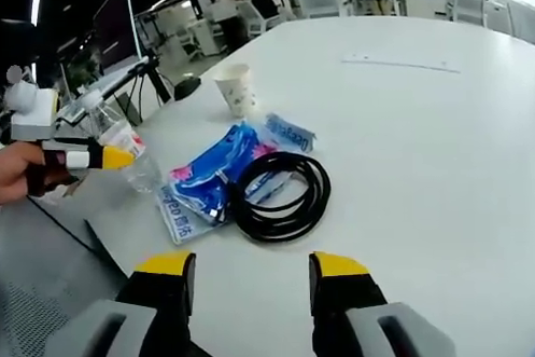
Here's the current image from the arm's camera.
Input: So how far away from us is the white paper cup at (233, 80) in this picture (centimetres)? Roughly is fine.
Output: 36 cm.
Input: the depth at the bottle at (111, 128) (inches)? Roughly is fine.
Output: 10 in.
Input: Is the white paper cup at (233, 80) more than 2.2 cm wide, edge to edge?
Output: Yes.
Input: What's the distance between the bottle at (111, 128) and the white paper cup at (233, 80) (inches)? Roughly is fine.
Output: 8 in.
